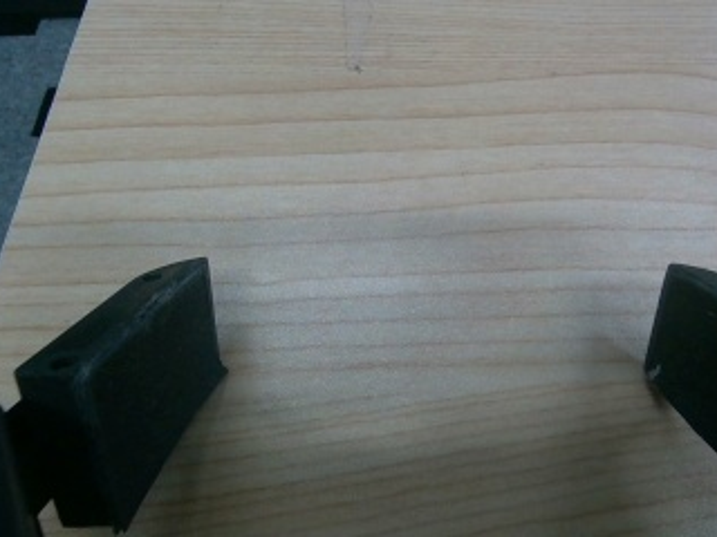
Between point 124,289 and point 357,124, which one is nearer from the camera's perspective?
point 124,289

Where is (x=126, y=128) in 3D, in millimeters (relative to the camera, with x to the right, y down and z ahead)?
(-62, -38, 134)

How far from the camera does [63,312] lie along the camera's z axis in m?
0.112

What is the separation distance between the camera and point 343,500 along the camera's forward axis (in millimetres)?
93

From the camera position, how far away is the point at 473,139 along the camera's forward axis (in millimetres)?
129

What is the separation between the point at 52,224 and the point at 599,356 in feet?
0.431

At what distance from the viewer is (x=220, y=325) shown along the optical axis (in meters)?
0.110

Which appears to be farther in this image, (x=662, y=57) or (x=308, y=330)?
(x=662, y=57)

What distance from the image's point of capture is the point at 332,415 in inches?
3.95

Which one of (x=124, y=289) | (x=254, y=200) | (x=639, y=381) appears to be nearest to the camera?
(x=124, y=289)

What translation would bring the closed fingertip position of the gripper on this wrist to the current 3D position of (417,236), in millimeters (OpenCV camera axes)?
(-2, -15, 5)

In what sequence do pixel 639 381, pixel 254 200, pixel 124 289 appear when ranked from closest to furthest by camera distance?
pixel 124 289 < pixel 639 381 < pixel 254 200

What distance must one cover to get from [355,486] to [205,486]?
29 millimetres

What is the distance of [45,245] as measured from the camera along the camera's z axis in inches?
4.70

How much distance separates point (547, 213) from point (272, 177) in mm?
70

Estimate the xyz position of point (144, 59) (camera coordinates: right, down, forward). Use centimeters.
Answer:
(-6.2, -6.1, 14.4)

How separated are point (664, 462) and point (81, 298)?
12.9 cm

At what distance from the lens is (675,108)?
12.9cm

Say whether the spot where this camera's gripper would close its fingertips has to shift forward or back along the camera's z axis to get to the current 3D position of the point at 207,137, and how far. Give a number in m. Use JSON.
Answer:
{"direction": "forward", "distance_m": 0.019}

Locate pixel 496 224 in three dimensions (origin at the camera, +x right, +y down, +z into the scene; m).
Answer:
(0.034, -0.011, 0.118)

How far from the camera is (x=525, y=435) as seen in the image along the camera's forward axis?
0.097 m

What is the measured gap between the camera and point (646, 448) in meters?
0.094

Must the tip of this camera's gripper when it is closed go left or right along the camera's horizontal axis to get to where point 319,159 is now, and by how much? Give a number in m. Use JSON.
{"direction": "left", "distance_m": 0.027}

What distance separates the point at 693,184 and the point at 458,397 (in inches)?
3.32

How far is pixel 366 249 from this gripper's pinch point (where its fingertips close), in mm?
19
